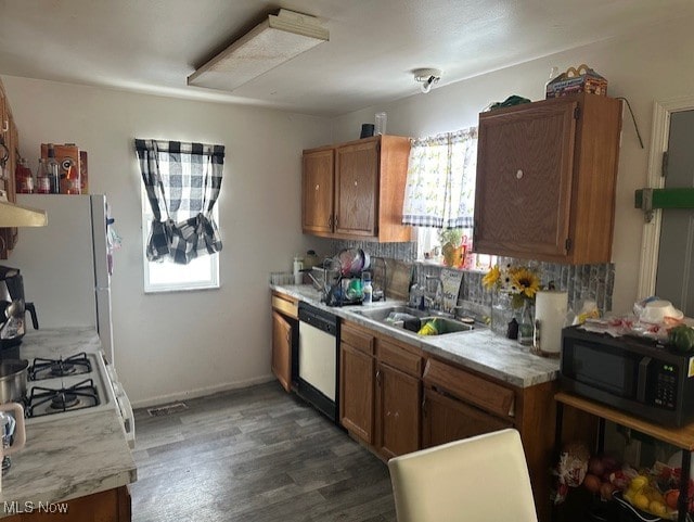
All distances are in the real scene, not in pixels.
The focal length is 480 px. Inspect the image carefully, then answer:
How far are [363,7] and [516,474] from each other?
5.74ft

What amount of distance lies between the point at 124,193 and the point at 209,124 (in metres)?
0.85

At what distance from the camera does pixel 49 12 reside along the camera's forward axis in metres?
2.02

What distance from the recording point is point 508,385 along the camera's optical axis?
6.68 feet

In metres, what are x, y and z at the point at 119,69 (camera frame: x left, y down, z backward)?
(1.37, -1.15, -2.92)

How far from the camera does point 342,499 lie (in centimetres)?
259

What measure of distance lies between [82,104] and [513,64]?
2831 millimetres

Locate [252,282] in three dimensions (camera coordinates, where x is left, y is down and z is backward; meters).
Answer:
(0.82, 0.19, -4.17)

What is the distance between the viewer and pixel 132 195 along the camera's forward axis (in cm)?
359

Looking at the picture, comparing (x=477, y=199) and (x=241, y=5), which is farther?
(x=477, y=199)

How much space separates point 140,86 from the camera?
3.32 m

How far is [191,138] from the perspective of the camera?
3777mm

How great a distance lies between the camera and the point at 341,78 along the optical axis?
304 cm

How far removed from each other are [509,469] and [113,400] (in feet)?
4.42

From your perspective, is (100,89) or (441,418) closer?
(441,418)

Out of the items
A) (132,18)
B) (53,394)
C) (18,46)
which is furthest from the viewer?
(18,46)

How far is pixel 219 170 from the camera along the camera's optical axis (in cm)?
386

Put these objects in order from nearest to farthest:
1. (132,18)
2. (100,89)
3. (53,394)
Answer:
1. (53,394)
2. (132,18)
3. (100,89)

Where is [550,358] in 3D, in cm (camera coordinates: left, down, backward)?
(-93, 45, -221)

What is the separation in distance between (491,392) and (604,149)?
1183 millimetres

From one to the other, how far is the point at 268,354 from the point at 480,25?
315 centimetres

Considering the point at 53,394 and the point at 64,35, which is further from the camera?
the point at 64,35

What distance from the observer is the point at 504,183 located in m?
2.39
